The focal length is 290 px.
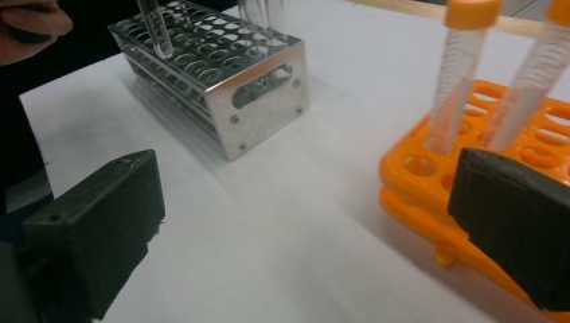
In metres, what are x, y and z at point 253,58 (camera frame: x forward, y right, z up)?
(0.239, -0.025, 0.084)

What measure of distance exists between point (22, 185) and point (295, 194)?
4.420ft

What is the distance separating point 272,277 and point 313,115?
6.63 inches

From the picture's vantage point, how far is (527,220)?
6.4 cm

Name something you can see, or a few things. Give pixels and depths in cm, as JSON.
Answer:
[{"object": "metal rack", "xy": [222, 86], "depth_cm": 22.1}, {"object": "orange rack", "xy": [416, 175], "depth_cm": 16.4}]

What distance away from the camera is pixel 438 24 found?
0.394 metres

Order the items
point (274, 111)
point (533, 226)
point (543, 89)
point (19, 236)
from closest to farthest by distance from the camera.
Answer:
point (533, 226) → point (543, 89) → point (274, 111) → point (19, 236)

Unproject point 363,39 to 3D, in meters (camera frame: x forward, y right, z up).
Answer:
(0.395, 0.107, 0.165)

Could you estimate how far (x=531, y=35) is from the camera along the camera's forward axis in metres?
0.379

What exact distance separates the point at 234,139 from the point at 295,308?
0.144 metres

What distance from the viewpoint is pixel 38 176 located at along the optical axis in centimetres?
114.8

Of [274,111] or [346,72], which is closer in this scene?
[274,111]

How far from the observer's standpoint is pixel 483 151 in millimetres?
77

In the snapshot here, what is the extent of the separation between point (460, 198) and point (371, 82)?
0.263m

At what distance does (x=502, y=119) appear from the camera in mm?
159

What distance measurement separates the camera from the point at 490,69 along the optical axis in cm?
30.8

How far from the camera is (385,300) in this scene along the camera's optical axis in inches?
6.57

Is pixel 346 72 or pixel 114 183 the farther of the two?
pixel 346 72
